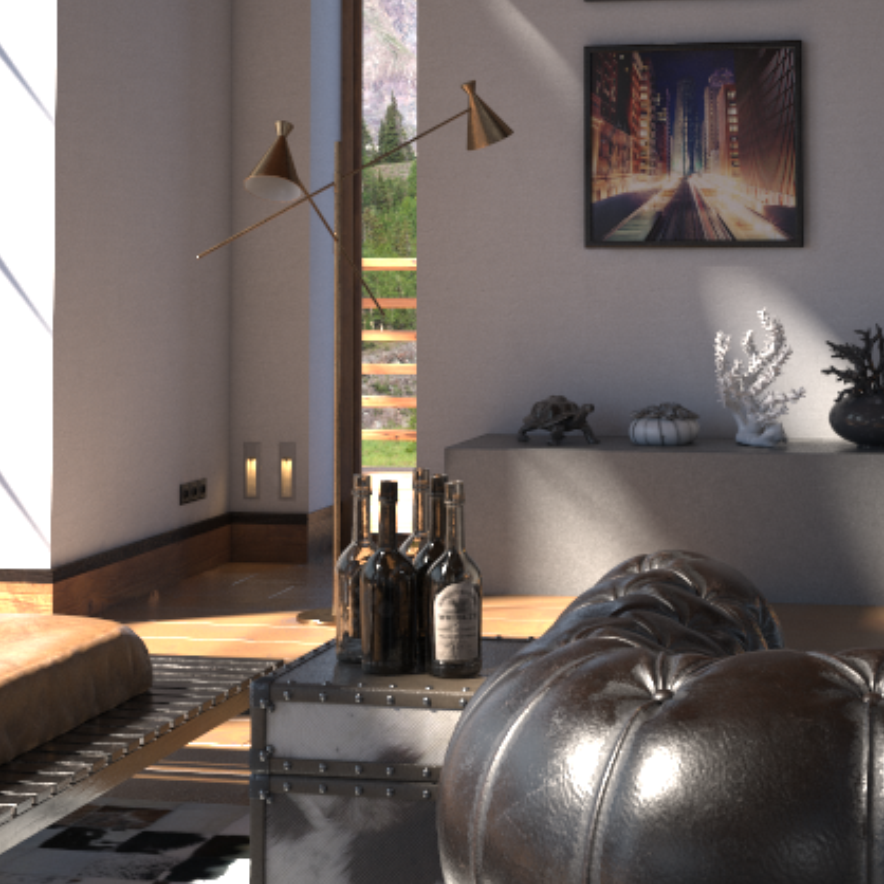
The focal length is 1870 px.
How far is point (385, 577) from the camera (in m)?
2.811
